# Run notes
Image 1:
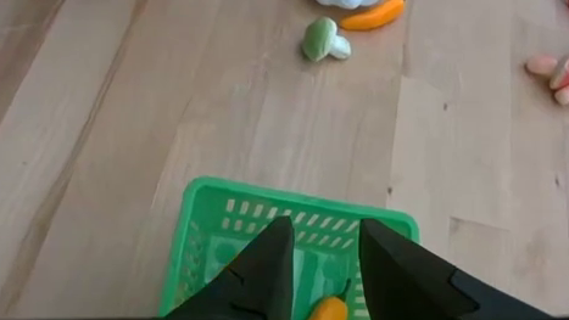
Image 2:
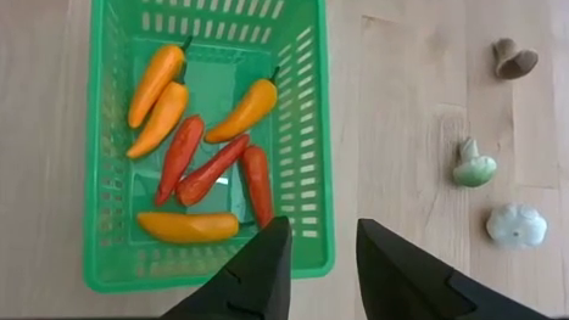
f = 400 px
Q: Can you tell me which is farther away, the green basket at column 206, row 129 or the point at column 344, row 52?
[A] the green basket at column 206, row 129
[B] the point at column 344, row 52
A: [B]
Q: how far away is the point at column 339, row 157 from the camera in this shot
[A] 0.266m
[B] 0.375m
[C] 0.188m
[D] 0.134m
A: [A]
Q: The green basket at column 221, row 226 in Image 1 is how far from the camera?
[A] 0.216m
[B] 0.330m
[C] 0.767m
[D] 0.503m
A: [A]
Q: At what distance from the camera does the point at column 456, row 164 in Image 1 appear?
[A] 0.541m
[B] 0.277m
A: [B]
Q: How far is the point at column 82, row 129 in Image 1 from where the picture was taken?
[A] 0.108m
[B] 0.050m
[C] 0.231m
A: [C]
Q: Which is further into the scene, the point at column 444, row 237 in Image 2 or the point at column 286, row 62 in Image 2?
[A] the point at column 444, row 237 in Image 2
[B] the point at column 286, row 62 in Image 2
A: [A]
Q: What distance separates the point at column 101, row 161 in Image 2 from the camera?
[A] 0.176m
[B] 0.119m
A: [A]
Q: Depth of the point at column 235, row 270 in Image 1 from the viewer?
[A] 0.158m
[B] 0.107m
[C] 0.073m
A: [C]
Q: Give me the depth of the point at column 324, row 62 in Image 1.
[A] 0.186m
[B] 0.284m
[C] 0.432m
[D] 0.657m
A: [B]
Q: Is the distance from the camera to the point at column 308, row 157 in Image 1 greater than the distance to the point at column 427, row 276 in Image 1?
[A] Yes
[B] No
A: [A]
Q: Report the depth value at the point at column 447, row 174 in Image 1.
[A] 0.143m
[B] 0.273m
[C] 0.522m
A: [B]
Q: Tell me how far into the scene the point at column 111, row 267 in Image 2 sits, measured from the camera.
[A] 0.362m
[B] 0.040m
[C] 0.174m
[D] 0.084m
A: [C]
